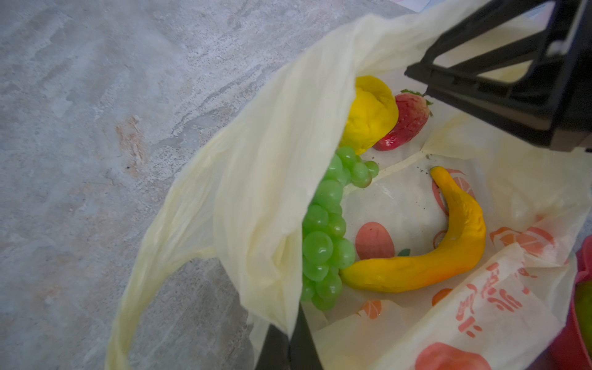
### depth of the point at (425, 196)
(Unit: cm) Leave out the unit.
24.4

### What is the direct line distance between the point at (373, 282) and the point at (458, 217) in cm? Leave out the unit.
13.3

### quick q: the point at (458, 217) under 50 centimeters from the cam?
Yes.

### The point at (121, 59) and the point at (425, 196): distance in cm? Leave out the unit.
35.2

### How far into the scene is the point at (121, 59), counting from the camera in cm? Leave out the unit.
20.6

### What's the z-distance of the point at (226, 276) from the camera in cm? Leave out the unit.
16.2

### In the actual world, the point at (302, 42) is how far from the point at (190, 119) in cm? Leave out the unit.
19.0

